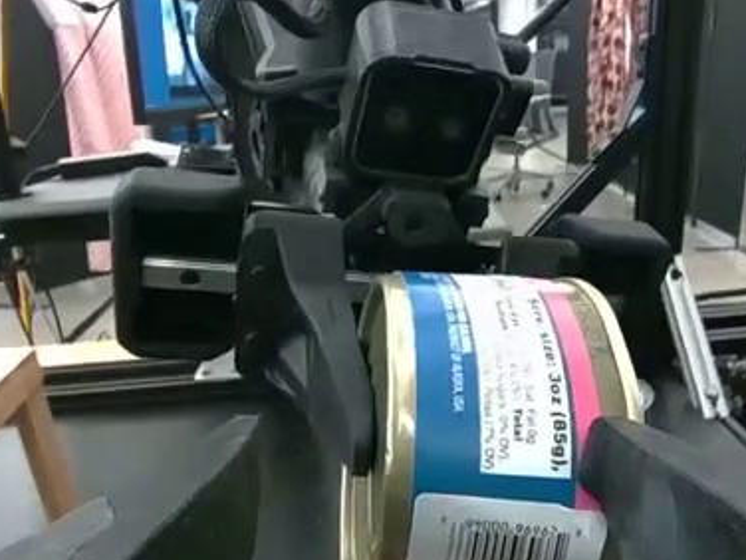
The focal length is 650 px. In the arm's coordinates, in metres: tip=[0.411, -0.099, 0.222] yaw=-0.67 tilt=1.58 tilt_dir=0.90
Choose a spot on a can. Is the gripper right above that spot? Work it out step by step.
Can: at (477, 555)
Spot straight below the gripper: (434, 441)
Error right in the image ≈ 0.006 m
Error up in the image ≈ -0.006 m
Image right, in the arm's axes = (cos(yaw), sin(yaw)) = (cos(-0.67), sin(-0.67)) = (0.784, -0.621)
Image up, in the arm's axes = (-sin(yaw), cos(yaw)) = (0.621, 0.784)
Move = error right × image right + error up × image up = 0.006 × (0.784, -0.621) + (-0.006) × (0.621, 0.784) = (0.001, -0.008) m
Target = tip + move = (0.411, -0.099) + (0.001, -0.008) = (0.412, -0.107) m
Length of the move = √(0.001² + (-0.008)²) = 0.008 m
Lined up (within 0.02 m)? 0.008 < 0.02, so yes
